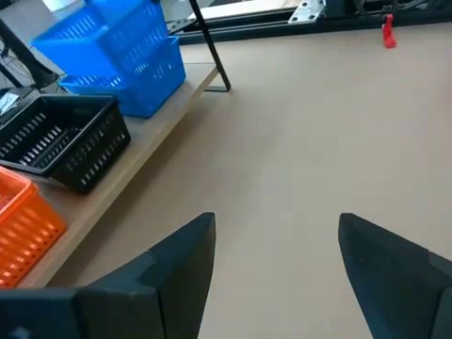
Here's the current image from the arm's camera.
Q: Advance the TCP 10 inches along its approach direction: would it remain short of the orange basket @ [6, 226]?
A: no
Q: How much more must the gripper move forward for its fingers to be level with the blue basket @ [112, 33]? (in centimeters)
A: Close to 25 centimeters.
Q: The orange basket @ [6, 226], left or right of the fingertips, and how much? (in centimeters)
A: 22 centimeters left or so.
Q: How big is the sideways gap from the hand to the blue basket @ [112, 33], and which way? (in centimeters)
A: Looks like 16 centimeters left.
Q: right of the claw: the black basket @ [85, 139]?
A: no
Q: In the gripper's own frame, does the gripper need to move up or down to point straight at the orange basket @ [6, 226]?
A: The gripper should go down.
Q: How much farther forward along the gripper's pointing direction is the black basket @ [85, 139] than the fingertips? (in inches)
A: 8 inches along the approach axis.
